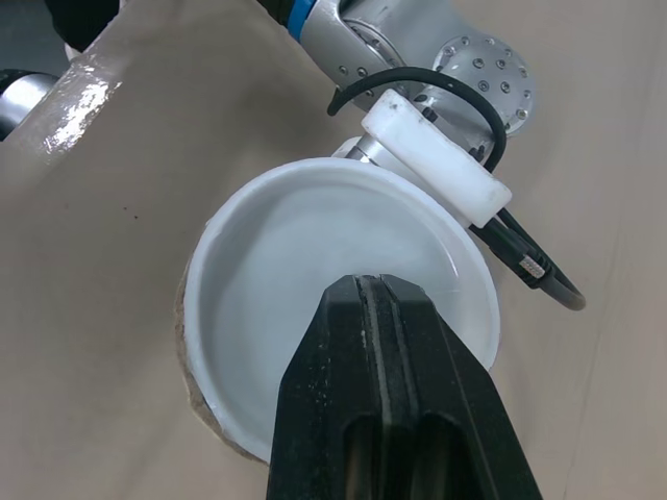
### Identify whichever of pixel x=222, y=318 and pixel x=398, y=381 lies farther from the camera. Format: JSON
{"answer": "pixel x=222, y=318"}

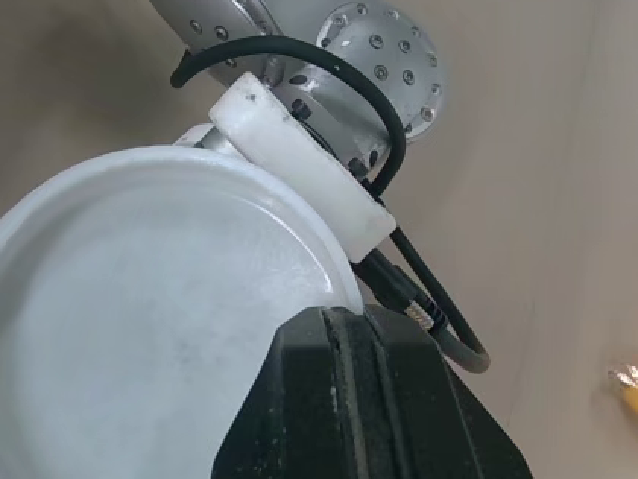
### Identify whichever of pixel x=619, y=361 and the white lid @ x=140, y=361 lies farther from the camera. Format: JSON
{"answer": "pixel x=619, y=361"}

